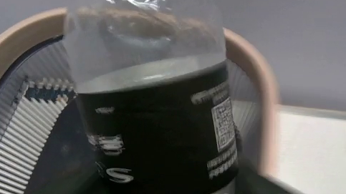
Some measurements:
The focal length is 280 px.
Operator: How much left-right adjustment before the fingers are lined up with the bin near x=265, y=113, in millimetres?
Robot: 66 millimetres right
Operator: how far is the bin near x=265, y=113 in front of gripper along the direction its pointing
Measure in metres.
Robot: 0.054 metres
